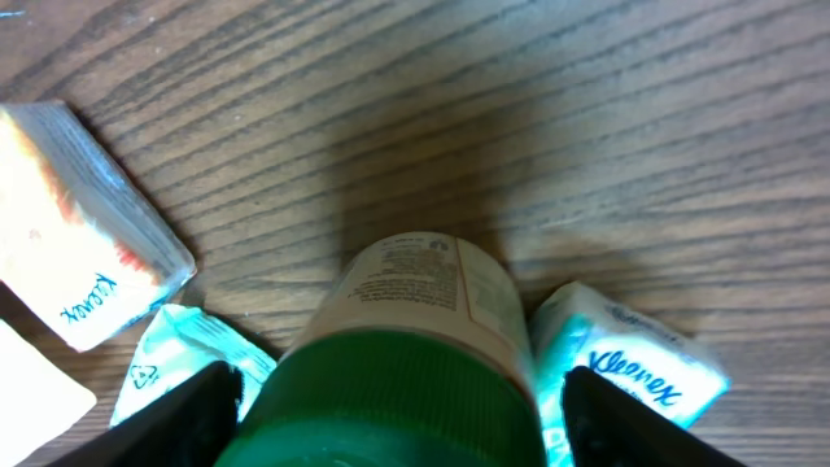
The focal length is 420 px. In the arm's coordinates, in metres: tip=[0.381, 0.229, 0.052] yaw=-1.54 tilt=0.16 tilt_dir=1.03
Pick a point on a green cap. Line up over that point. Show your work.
Green cap: at (379, 400)
Spot straight below the gripper: (433, 275)
Offset right in the picture ≈ -0.003 m
Offset up in the picture ≈ 0.016 m (measured in the arm's xy plane; from this camera angle, the point appears below the landing spot)
Picture right, in the arm's axes = (cos(yaw), sin(yaw)) = (cos(-1.54), sin(-1.54)) = (0.031, -1.000)
Picture up, in the arm's axes = (-sin(yaw), cos(yaw)) = (1.000, 0.031)
Move = offset right × picture right + offset up × picture up = -0.003 × (0.031, -1.000) + 0.016 × (1.000, 0.031) = (0.016, 0.003) m
Goal = tip + move = (0.381, 0.229) + (0.016, 0.003) = (0.397, 0.232) m
Length of the move = √(0.016² + 0.003²) = 0.016 m
Lined up already (within 0.02 m)? 0.016 < 0.02, so yes
